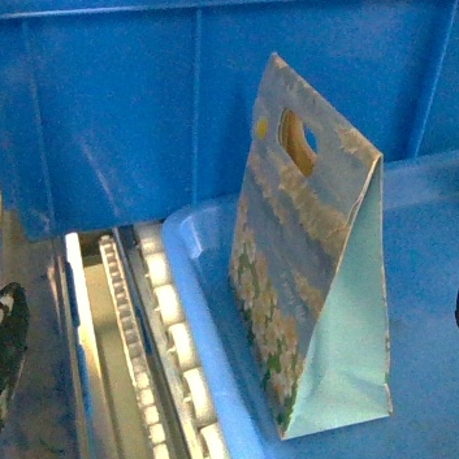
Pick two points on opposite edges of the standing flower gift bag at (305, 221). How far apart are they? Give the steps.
Actual size ~ 17.1 cm
Edges: (300, 76), (314, 432)
Apparent size = sqrt((314 - 300)**2 + (432 - 76)**2) = 356 px
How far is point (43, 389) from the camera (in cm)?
26.2
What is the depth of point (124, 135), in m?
0.35
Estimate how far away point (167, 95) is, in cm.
34.0
